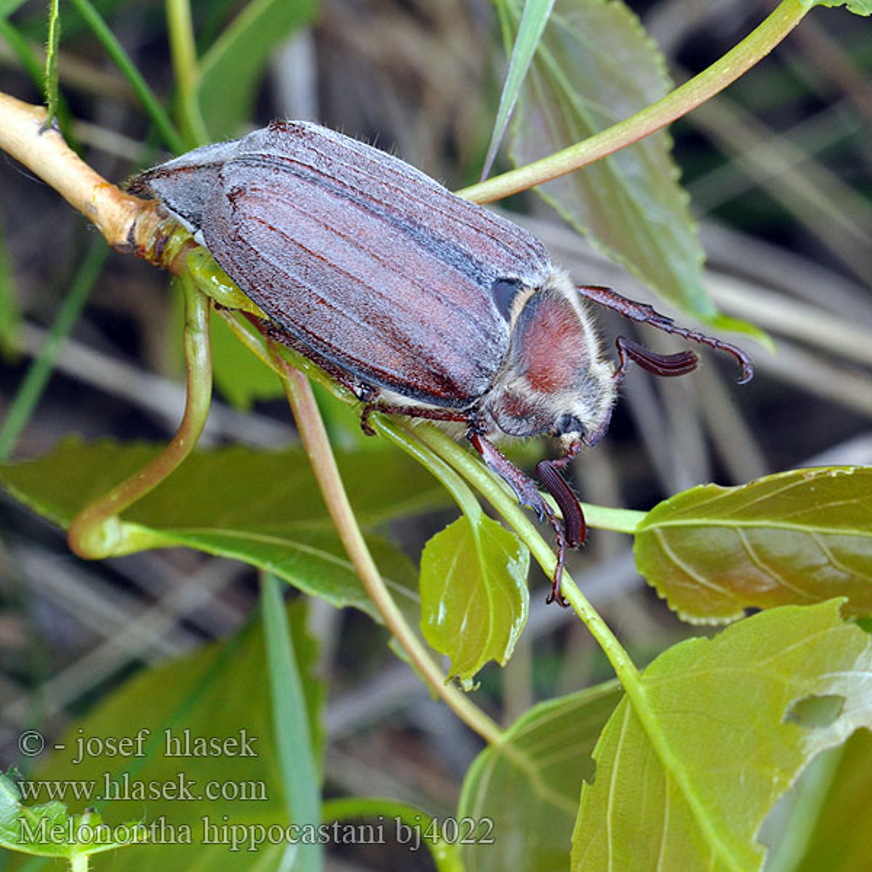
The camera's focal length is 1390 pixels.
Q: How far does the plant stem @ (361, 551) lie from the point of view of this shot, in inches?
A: 2.6 in
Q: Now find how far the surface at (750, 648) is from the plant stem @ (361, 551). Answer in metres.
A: 0.018 m
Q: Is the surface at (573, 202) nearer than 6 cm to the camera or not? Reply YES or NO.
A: NO
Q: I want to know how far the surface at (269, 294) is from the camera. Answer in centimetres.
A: 6.5 cm
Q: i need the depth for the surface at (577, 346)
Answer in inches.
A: 2.8 in
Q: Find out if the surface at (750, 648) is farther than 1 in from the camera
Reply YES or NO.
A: YES
